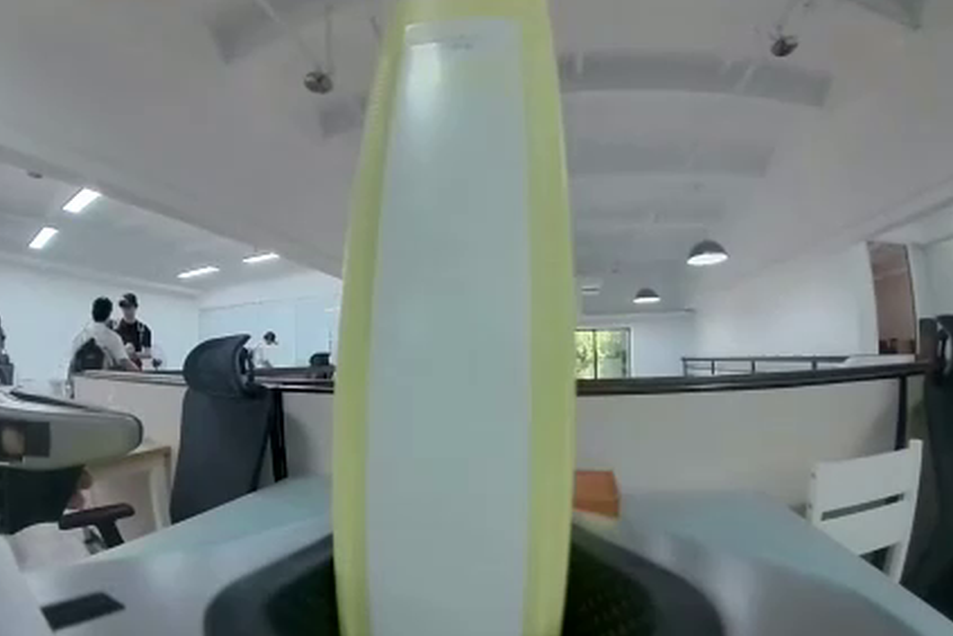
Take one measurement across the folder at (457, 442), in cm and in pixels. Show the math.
Actual size: about 4.3 cm
Edges: (334, 439), (573, 446)
Apparent size = sqrt((573 - 334)^2 + (446 - 439)^2) = 239 px
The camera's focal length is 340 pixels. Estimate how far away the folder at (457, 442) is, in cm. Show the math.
Depth = focal length * actual size / apparent size = 340 * 4.3 / 239 = 6.1 cm
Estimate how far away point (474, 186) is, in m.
0.062
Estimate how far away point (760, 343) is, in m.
4.092
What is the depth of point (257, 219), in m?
2.919
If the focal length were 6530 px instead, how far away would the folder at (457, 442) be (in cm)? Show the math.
Depth = focal length * actual size / apparent size = 6530 * 4.3 / 239 = 117.5 cm
